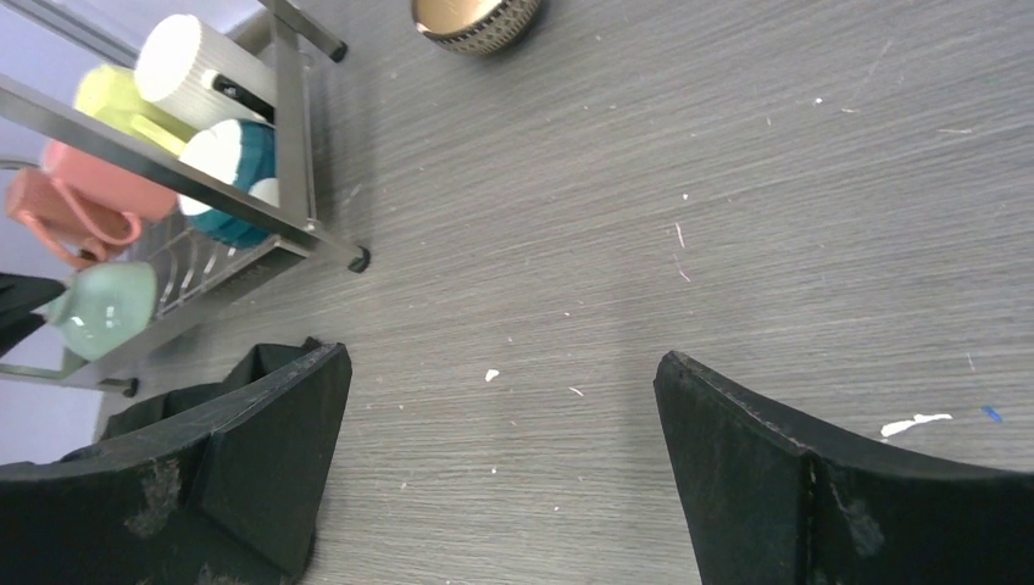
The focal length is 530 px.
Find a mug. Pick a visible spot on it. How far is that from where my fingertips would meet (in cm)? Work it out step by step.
Where the fingertips would meet: pixel (500, 363), depth ≈ 14.9 cm
Mug: pixel (199, 76), depth ≈ 43.8 cm
Forward = object depth − fingertip depth = 43.8 − 14.9 = 28.9 cm
Right of the fingertips ≈ -25.8 cm
Down from the fingertips ≈ -20.6 cm
Distance = √(forward² + right² + down²) = √(28.9² + (-25.8)² + (-20.6)²) = 43.9 cm
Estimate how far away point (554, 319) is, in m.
0.35
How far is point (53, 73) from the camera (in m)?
0.73
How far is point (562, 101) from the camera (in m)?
0.39
